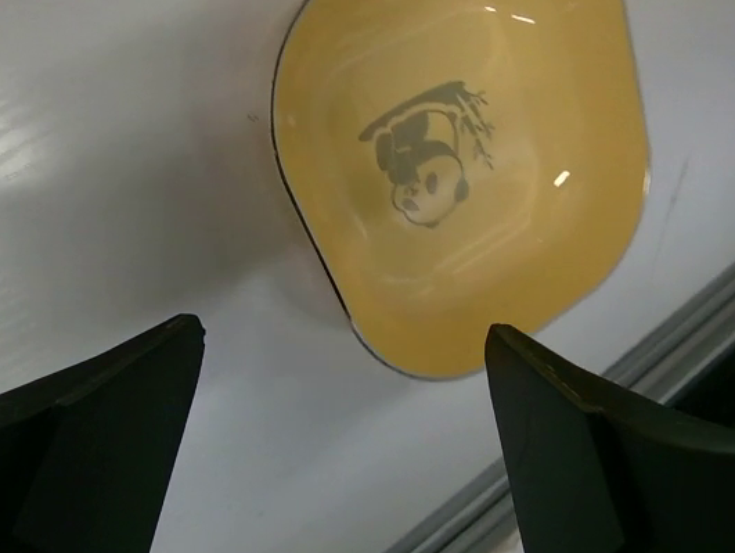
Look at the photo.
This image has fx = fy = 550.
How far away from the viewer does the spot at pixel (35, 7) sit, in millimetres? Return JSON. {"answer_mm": 145}
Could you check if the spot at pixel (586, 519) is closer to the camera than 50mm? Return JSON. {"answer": false}
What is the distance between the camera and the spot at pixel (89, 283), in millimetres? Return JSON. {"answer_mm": 166}
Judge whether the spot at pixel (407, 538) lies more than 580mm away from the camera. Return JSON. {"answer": false}
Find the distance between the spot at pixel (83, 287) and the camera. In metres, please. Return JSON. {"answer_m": 0.166}
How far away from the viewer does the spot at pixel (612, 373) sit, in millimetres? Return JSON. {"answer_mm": 297}
